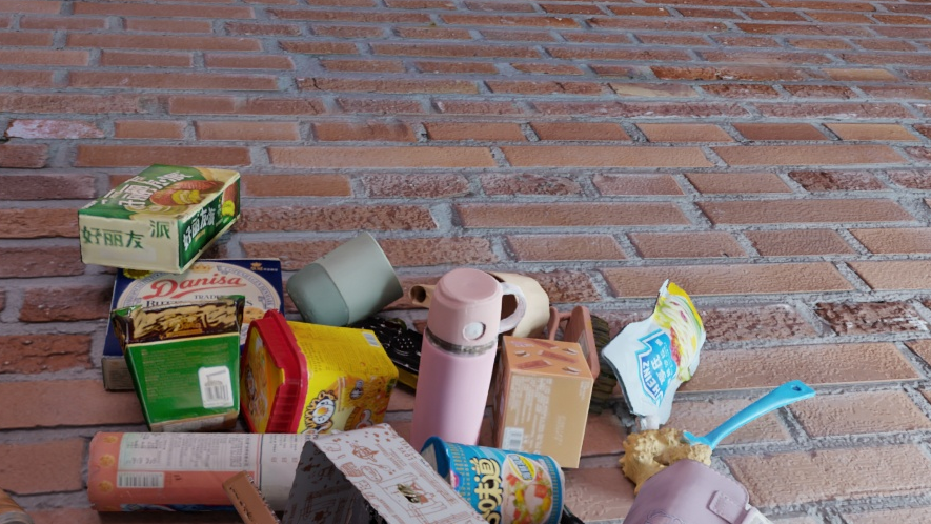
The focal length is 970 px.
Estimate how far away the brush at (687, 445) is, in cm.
95.2
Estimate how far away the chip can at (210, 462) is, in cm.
83.0
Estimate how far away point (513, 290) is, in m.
0.974
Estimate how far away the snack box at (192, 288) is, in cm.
102.2
